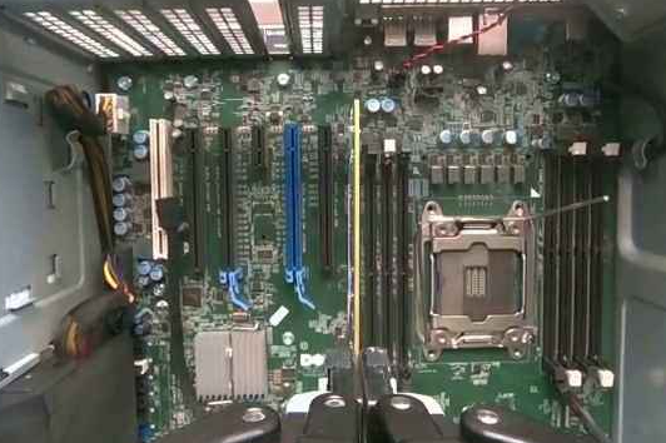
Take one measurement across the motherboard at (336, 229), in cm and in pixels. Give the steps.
Actual span ≈ 32.1 cm
Endpoints: (116, 234), (614, 224)
Span in the image = √((614 − 116)² + (234 − 224)²) = 498 px
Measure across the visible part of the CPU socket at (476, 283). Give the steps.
Actual span ≈ 8.3 cm
Endpoints: (476, 218), (476, 347)
Span in the image = 347 − 218 = 129 px
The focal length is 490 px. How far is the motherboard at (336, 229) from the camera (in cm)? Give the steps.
Distance from the camera = focal length × actual span / span in the image = 490 × 32.1 / 498 = 31.6 cm
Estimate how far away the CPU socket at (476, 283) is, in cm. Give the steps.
Distance from the camera = focal length × actual span / span in the image = 490 × 8.3 / 129 = 31.5 cm
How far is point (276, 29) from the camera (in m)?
0.253
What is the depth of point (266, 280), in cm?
32.0
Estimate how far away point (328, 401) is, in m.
0.114
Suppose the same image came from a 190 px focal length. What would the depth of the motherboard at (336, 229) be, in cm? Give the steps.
Distance from the camera = focal length × actual span / span in the image = 190 × 32.1 / 498 = 12.2 cm
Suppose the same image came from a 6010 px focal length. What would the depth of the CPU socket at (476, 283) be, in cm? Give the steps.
Distance from the camera = focal length × actual span / span in the image = 6010 × 8.3 / 129 = 386.7 cm
